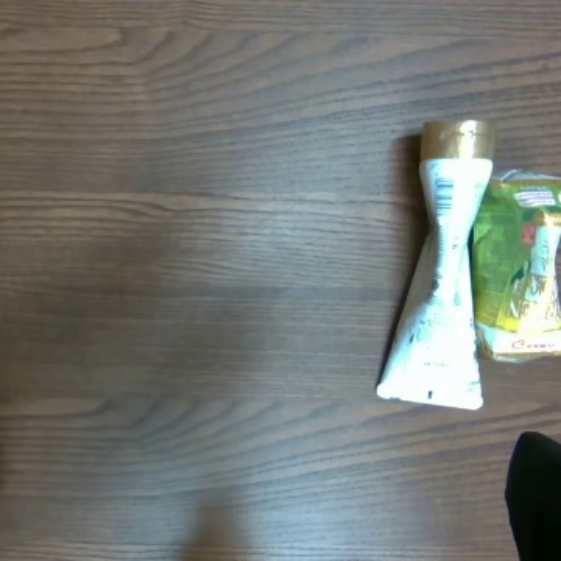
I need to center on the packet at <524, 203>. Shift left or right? right
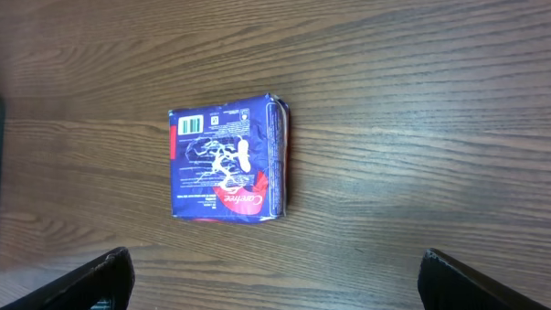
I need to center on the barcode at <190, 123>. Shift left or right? left
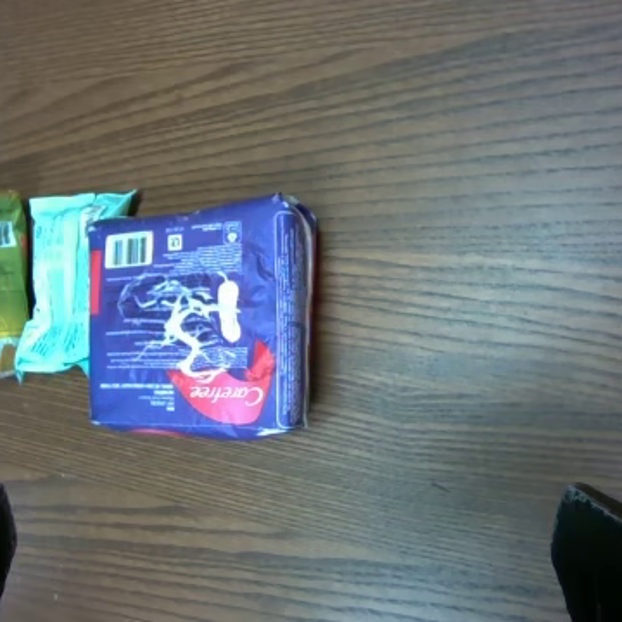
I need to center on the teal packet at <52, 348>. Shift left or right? left
